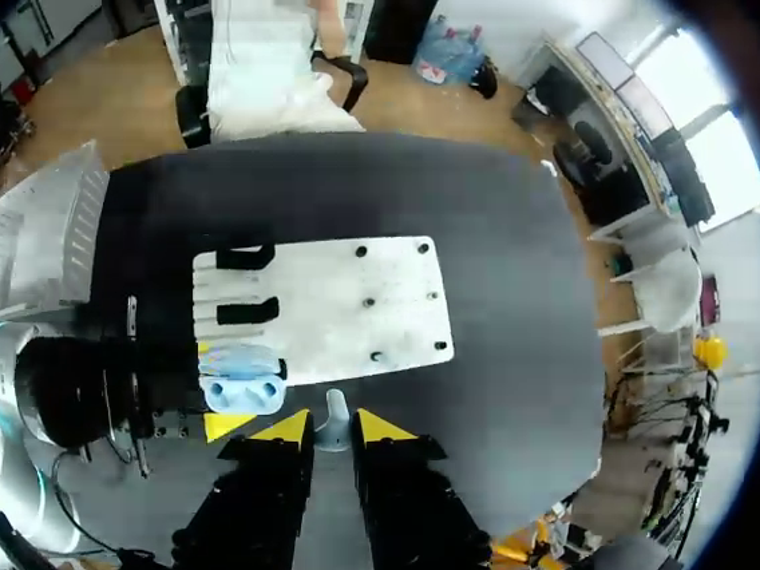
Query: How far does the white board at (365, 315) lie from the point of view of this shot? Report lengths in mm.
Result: 317 millimeters
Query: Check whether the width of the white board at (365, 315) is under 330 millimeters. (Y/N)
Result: Y
